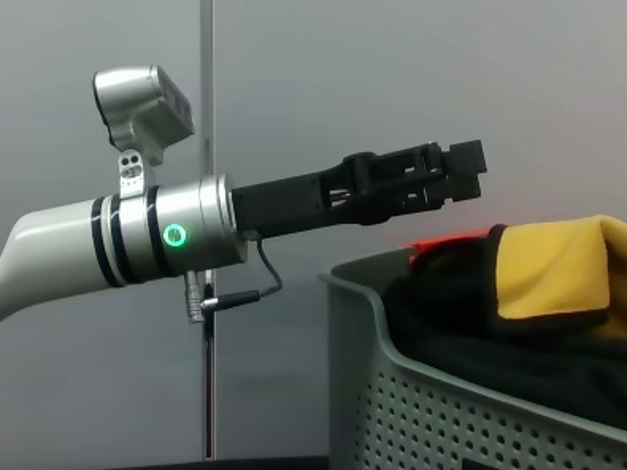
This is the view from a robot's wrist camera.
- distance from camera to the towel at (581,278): 52.4 centimetres.
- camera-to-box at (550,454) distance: 49.1 centimetres.
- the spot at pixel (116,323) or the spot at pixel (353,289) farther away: The spot at pixel (116,323).
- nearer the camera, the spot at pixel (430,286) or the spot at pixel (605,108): The spot at pixel (430,286).
